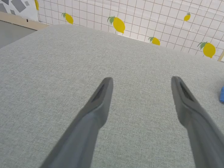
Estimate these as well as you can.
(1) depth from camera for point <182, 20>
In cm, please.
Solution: Point <182, 20> is at a depth of 75.4 centimeters.
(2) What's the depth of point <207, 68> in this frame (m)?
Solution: Point <207, 68> is at a depth of 0.330 meters.
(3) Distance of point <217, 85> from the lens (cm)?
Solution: From where the picture was taken, point <217, 85> is about 27.7 centimeters away.
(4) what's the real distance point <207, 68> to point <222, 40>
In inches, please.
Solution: The 3D distance between point <207, 68> and point <222, 40> comes to 24.2 inches.
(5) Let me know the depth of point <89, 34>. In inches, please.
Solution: The camera is separated from point <89, 34> by 16.2 inches.
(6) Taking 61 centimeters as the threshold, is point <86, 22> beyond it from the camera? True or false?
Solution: true
